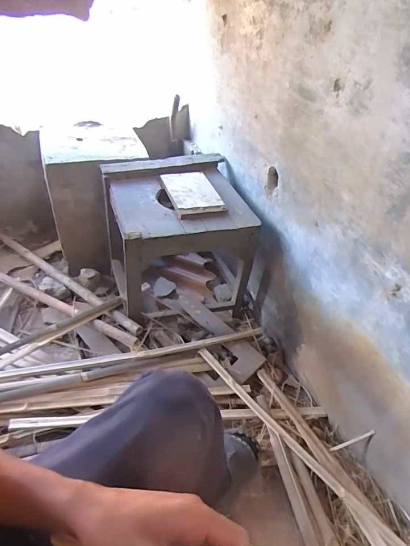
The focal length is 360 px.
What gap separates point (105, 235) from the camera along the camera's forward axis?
1.399 meters

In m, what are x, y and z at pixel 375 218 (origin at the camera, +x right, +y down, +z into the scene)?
(0.368, -0.117, 0.774)

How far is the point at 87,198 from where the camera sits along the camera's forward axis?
4.281 ft

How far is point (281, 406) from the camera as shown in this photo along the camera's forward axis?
105.7 cm

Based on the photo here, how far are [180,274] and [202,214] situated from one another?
1.493 feet

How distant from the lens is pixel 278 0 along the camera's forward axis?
3.112 ft

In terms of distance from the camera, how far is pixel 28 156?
1513 mm

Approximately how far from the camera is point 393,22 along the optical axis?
647mm

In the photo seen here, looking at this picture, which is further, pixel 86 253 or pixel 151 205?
pixel 86 253

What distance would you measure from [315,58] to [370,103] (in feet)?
0.685

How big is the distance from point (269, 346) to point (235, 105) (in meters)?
0.826

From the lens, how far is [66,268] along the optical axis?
4.920 feet

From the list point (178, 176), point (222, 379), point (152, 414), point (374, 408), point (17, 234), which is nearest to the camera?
point (152, 414)

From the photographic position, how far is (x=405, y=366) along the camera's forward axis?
766 millimetres

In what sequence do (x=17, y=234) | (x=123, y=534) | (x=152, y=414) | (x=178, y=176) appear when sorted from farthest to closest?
(x=17, y=234), (x=178, y=176), (x=152, y=414), (x=123, y=534)

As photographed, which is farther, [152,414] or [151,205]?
[151,205]

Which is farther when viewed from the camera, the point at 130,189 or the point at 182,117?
the point at 182,117

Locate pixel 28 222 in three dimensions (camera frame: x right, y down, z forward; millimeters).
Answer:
(-871, -248, 1775)

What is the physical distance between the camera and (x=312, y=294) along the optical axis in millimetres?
1026

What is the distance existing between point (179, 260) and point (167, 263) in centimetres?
5.2

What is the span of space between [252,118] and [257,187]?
0.218 metres

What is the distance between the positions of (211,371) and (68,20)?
4.459 ft

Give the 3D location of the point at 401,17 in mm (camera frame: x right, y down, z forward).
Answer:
(345, -450, 632)
